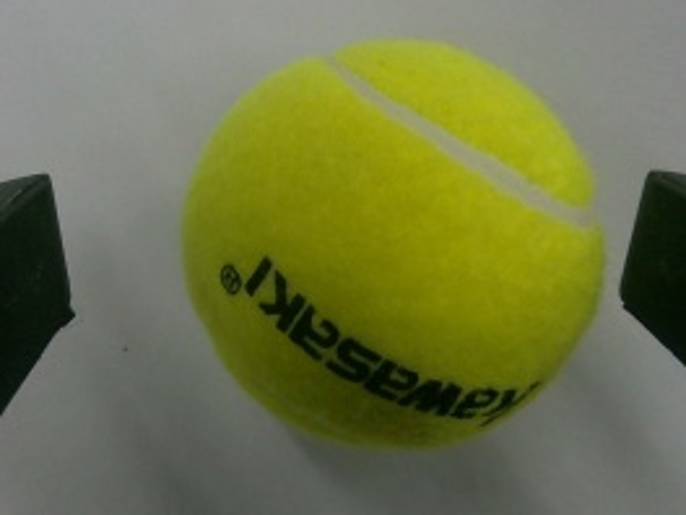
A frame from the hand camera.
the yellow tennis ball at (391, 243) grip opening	5.9 cm.
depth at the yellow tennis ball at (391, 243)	6.5 cm.
